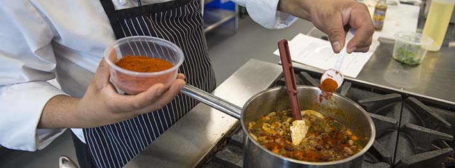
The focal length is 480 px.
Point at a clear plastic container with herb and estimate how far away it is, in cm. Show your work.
Pixel: (411, 47)
Edge pixels: (393, 52), (432, 41)
Size in pixels = √((432 - 393)² + (52 - 41)²) = 41 px
Physical size ≈ 10.8 cm
Depth = focal length × physical size / size in pixels = 480 × 10.8 / 41 = 126.4 cm
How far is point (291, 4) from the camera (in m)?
0.997
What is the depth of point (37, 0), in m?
0.779
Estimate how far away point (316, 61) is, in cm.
126.6
